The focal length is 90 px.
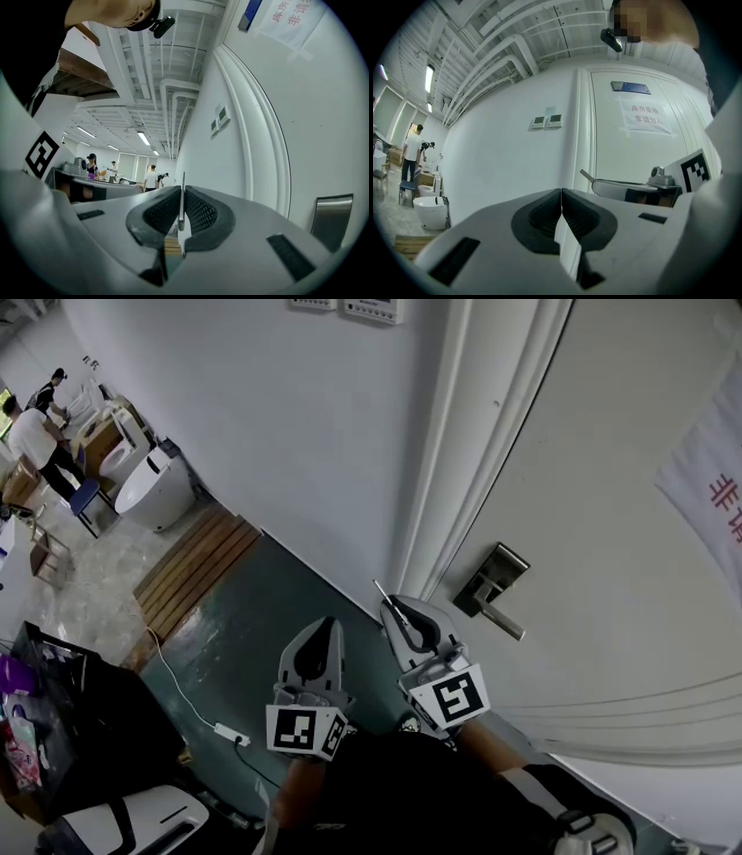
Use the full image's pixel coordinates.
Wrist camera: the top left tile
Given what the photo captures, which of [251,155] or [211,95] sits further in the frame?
[211,95]

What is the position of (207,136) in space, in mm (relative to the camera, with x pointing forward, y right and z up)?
(639, 174, 54)

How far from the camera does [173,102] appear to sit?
49.60 inches

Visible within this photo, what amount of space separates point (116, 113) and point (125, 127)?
2.040 ft

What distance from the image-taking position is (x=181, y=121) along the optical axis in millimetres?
1673

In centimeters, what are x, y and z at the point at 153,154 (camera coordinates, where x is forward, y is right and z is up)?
(387.4, -139.3, -48.9)

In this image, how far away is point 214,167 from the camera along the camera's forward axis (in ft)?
1.51

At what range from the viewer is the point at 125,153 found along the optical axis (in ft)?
12.71

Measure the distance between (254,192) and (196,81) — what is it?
1.27m

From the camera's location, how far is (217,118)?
476 millimetres

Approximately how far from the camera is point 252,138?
0.680ft

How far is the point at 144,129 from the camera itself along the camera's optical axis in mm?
2753

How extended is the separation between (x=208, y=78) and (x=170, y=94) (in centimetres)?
69.5

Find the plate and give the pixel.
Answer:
[333, 222]

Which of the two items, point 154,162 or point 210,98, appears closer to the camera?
point 210,98

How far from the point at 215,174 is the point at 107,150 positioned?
539.6 centimetres

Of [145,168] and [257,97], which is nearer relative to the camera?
[257,97]

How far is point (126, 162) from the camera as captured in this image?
3781mm

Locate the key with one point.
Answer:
[182,198]
